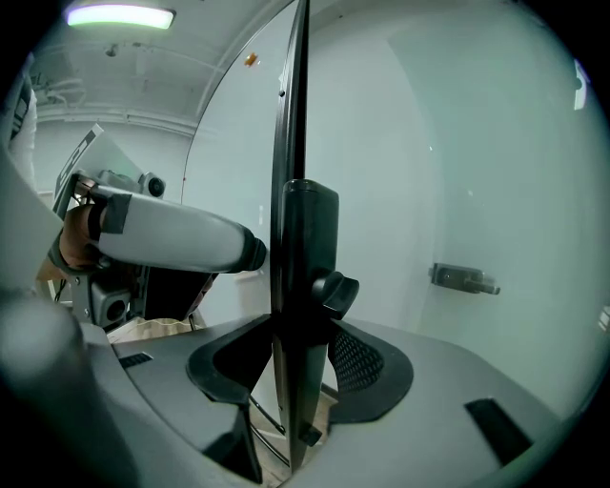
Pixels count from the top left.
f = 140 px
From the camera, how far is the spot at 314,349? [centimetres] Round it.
Approximately 8 centimetres.
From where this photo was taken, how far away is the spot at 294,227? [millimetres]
Approximately 74 millimetres.
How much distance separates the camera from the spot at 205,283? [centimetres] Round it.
Approximately 9 centimetres.
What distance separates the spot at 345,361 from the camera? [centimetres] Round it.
Approximately 7 centimetres.
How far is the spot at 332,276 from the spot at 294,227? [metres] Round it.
Approximately 0.03 metres.
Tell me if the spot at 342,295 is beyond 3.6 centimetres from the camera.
Yep.
